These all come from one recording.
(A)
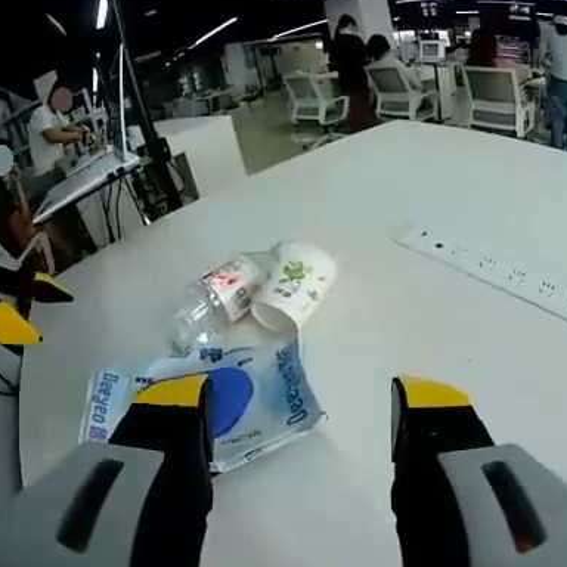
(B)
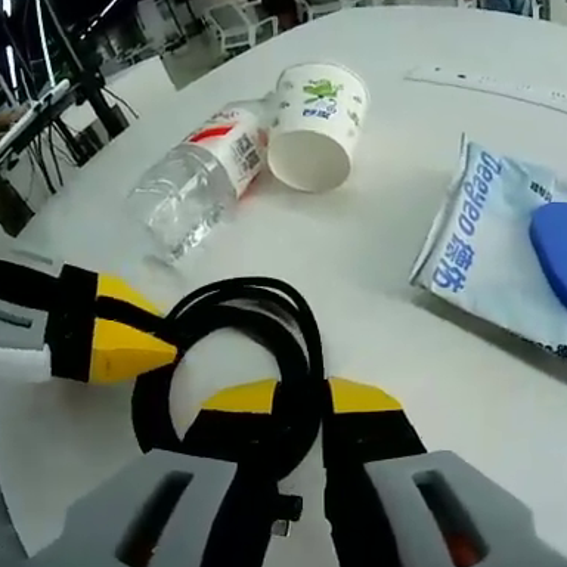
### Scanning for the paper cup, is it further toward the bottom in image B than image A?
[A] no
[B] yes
A

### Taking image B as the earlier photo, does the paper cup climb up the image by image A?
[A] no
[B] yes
A

